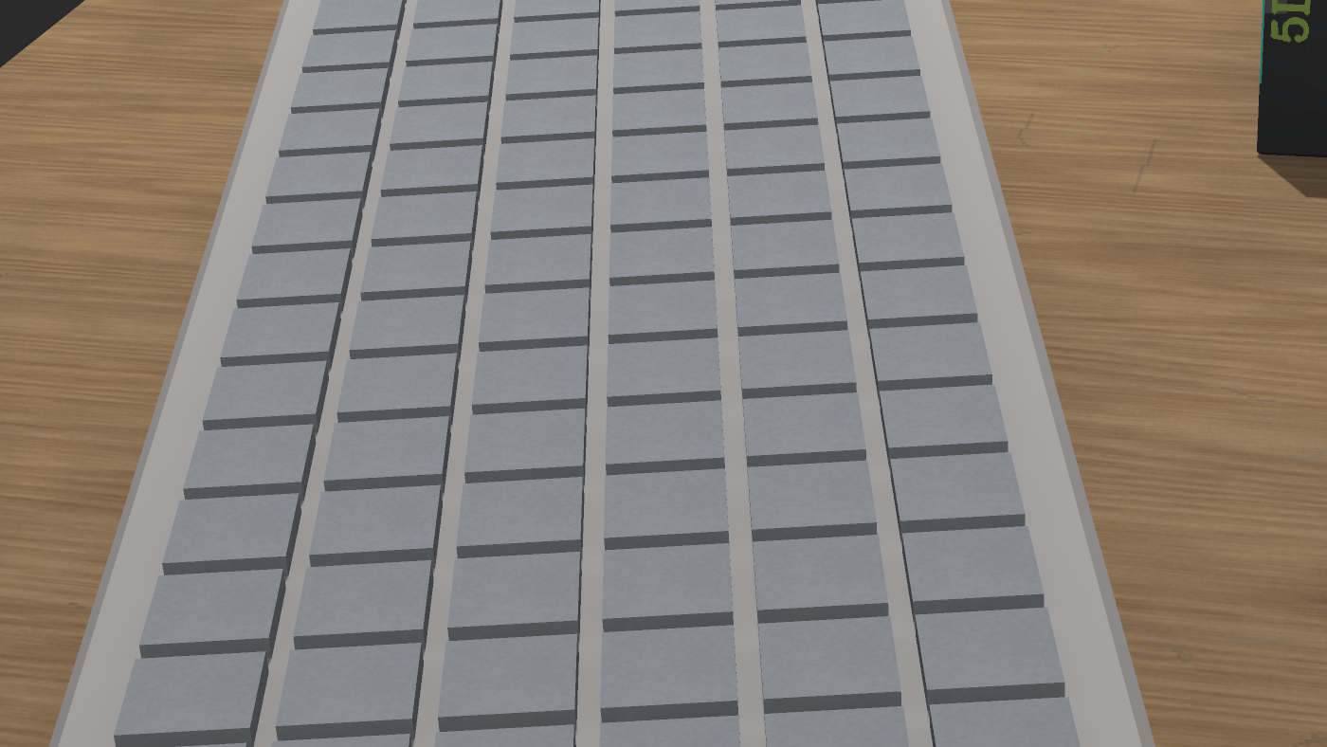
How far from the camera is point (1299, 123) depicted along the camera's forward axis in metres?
0.49

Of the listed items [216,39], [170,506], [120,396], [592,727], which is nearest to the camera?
[592,727]

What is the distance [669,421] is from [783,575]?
44 millimetres

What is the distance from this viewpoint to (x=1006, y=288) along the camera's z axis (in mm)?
424

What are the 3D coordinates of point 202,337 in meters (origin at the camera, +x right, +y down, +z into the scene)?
(-0.070, -0.005, 0.426)

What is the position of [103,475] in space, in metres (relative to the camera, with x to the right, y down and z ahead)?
(-0.083, 0.015, 0.419)

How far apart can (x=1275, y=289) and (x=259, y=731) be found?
0.635ft

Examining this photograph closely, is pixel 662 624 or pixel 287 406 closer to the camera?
pixel 662 624

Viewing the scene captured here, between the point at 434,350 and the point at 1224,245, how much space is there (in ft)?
0.45

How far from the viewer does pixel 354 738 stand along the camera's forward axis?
326 millimetres

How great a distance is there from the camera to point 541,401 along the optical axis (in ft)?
1.30

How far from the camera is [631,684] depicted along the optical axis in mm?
332

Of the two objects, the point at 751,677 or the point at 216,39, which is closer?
the point at 751,677

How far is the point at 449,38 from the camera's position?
1.713ft

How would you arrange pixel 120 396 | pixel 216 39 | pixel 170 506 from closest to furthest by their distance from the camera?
1. pixel 170 506
2. pixel 120 396
3. pixel 216 39

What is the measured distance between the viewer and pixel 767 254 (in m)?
0.43

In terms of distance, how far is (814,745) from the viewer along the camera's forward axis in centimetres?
31.9

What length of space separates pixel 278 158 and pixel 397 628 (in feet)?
0.50

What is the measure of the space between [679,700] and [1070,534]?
6.2 cm

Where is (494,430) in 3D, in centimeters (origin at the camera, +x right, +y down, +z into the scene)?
(-2.3, 0.8, 38.8)

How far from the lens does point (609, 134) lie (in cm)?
48.5

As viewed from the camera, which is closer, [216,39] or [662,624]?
[662,624]

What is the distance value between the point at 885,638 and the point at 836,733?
0.02 metres
